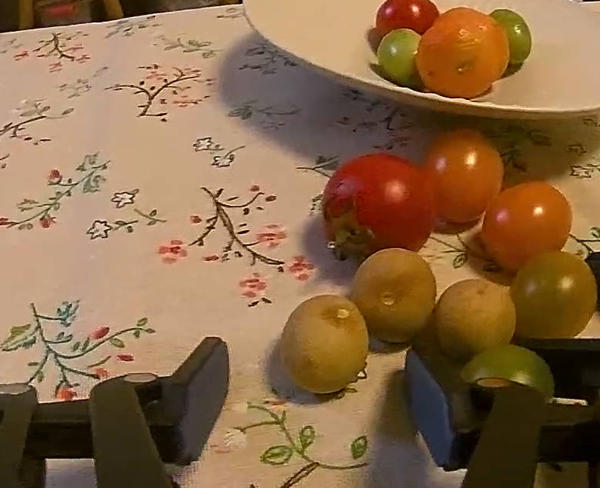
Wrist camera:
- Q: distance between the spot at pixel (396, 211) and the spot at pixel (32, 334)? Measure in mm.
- It's about 122mm.
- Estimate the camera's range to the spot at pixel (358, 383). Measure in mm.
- Approximately 161mm.
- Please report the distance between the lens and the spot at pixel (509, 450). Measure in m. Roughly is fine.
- It's roughly 0.08m from the lens.
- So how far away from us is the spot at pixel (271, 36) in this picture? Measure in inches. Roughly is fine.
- The depth is 10in.
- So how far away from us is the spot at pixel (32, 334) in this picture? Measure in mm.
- I'd estimate 168mm.
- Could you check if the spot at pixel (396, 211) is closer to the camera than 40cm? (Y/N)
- Y
